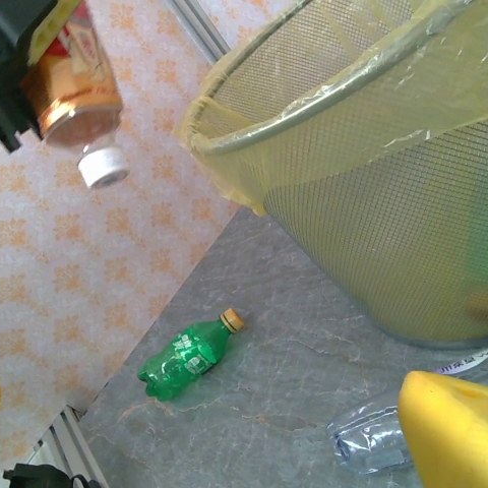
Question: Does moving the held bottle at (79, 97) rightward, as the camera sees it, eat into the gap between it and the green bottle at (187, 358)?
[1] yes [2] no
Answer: [1]

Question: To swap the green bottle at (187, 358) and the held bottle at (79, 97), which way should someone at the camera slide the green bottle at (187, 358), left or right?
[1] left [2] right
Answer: [1]

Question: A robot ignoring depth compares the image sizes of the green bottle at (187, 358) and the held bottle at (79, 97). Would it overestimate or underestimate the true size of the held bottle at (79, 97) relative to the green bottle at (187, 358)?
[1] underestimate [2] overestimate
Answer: [2]

